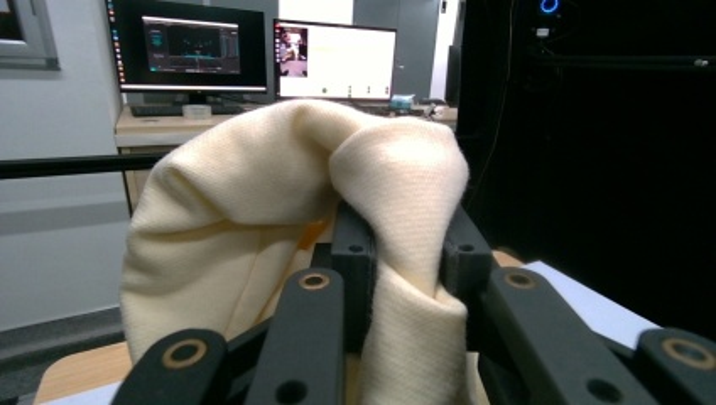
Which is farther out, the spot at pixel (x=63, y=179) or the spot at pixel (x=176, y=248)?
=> spot at pixel (x=63, y=179)
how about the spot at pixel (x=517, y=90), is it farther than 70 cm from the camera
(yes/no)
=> yes
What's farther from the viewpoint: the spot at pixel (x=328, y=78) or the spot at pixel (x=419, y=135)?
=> spot at pixel (x=328, y=78)
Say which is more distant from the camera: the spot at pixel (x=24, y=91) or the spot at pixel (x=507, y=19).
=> spot at pixel (x=507, y=19)
